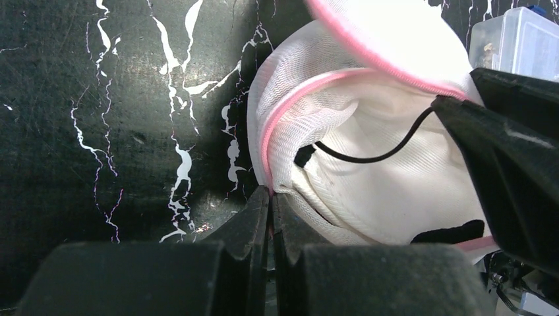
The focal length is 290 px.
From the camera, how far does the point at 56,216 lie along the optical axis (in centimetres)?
15.2

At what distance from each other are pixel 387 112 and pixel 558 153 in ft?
0.242

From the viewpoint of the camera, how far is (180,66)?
17.3 cm

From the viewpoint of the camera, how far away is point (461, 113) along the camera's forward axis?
0.402 ft

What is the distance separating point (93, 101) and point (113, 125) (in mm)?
16

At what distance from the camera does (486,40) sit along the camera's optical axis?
300mm

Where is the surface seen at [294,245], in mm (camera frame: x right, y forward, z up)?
(5, 76, -23)

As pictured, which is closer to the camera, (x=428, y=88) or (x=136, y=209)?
(x=428, y=88)

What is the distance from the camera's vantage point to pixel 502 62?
280 millimetres

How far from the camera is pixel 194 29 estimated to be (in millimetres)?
174

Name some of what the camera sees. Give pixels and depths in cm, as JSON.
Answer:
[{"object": "bra", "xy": [395, 191], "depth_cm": 16.3}, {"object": "laundry bag", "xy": [296, 118], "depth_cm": 13.0}]

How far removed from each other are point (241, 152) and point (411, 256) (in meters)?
0.170

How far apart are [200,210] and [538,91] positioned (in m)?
0.181

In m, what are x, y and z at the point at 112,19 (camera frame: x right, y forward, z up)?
(-0.088, 0.154, 0.077)

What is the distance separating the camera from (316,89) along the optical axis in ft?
0.435

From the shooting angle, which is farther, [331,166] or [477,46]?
[477,46]

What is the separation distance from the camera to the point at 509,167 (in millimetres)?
112

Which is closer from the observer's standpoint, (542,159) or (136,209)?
(542,159)
